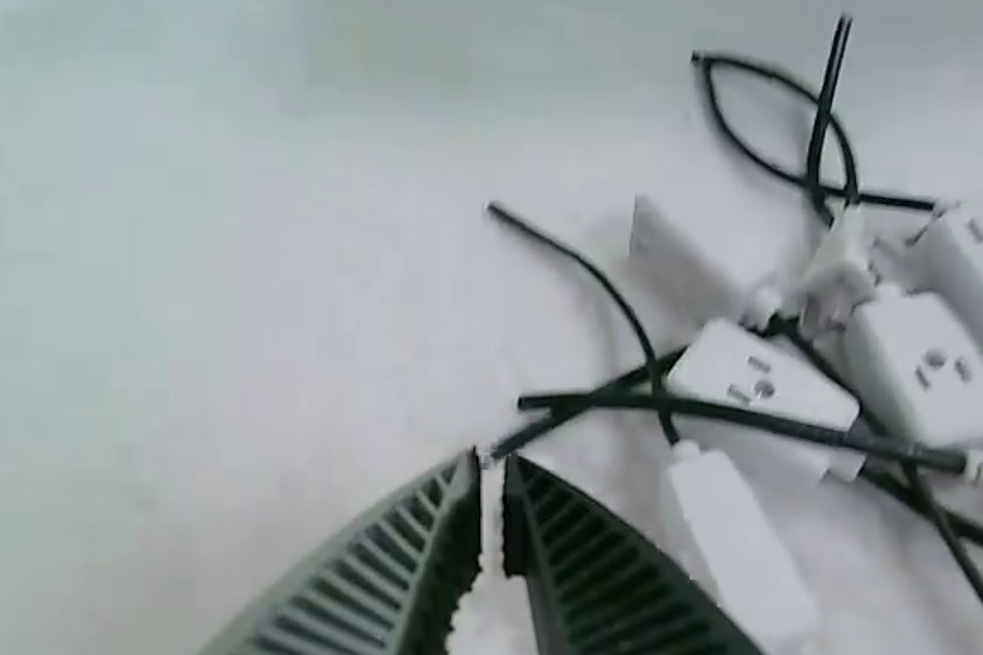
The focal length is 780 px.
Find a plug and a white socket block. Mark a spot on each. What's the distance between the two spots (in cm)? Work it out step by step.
Plug: pixel (915, 366), depth ≈ 19.6 cm
White socket block: pixel (721, 537), depth ≈ 18.1 cm
Gap in the image plane ≈ 6.5 cm
Depth gap = 19.6 - 18.1 = 1.5 cm
Total distance = √(gap in the image plane² + depth gap²) = √(6.5² + 1.5²) = 6.7 cm
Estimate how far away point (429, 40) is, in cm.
29.2
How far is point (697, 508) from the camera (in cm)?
18.6
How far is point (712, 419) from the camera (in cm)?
19.6
